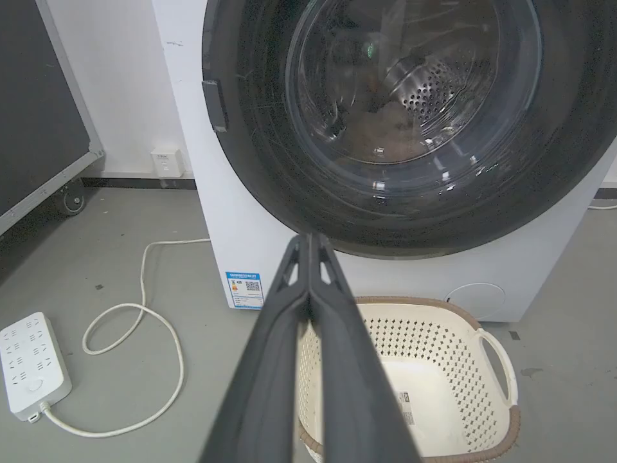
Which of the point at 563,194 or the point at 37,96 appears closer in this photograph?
the point at 563,194

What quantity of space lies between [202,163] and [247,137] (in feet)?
0.34

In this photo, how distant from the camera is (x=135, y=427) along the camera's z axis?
0.54m

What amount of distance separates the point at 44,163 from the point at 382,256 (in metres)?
0.99

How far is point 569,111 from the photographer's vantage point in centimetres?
34.1

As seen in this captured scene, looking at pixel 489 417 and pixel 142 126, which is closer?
pixel 489 417

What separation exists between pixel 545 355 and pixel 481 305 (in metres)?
0.17

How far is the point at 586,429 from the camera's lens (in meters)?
0.50

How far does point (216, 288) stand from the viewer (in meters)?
0.79

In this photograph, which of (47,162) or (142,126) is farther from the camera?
(142,126)

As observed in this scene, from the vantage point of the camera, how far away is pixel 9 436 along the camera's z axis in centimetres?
53.4

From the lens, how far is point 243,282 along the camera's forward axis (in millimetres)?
640

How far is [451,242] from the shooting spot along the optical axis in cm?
46.8

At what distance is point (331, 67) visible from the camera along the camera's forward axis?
1.348 ft

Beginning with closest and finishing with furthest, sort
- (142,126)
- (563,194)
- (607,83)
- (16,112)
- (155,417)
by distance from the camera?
(607,83) → (563,194) → (155,417) → (16,112) → (142,126)

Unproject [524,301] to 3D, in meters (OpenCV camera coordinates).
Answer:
(0.417, 0.137, 0.597)

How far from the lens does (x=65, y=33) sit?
2.941 feet

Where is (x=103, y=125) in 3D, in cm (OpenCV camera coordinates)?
(-71.1, -36.9, 107.6)

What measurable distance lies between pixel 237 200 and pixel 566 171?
0.46 meters

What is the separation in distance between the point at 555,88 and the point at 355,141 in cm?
25.0

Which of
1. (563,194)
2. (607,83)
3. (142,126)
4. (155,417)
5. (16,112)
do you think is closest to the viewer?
(607,83)

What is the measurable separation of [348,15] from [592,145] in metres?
0.33

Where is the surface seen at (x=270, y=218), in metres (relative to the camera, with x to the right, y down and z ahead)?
(-0.065, -0.020, 0.531)
